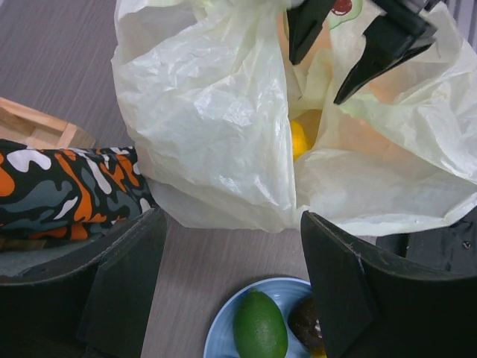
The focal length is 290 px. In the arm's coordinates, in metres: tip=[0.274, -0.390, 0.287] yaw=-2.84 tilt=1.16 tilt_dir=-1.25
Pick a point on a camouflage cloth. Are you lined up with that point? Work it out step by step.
Camouflage cloth: pixel (68, 194)
Going straight down, the gripper lands at: (241, 247)
Offset right in the picture ≈ -0.142 m
Offset up in the picture ≈ 0.034 m
Picture right, in the arm's axes = (cos(yaw), sin(yaw)) = (cos(-2.84), sin(-2.84)) = (-0.955, -0.297)
Picture up, in the arm's axes = (-sin(yaw), cos(yaw)) = (0.297, -0.955)
Move = offset right × picture right + offset up × picture up = -0.142 × (-0.955, -0.297) + 0.034 × (0.297, -0.955) = (0.146, 0.010) m
Goal = tip + move = (0.274, -0.390) + (0.146, 0.010) = (0.420, -0.380) m
Length of the move = √(0.146² + 0.010²) = 0.146 m
Lined up (within 0.02 m)? 0.146 ≥ 0.02, so no
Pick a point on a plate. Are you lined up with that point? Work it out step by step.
Plate: pixel (287, 291)
Going straight down, the gripper lands at: (241, 247)
Offset right in the picture ≈ 0.059 m
Offset up in the picture ≈ -0.056 m
Picture right, in the arm's axes = (cos(yaw), sin(yaw)) = (cos(-2.84), sin(-2.84)) = (-0.955, -0.297)
Picture up, in the arm's axes = (-sin(yaw), cos(yaw)) = (0.297, -0.955)
Move = offset right × picture right + offset up × picture up = 0.059 × (-0.955, -0.297) + (-0.056) × (0.297, -0.955) = (-0.073, 0.036) m
Goal = tip + move = (0.274, -0.390) + (-0.073, 0.036) = (0.201, -0.354) m
Length of the move = √((-0.073)² + 0.036²) = 0.081 m
Lined up (within 0.02 m)? 0.081 ≥ 0.02, so no
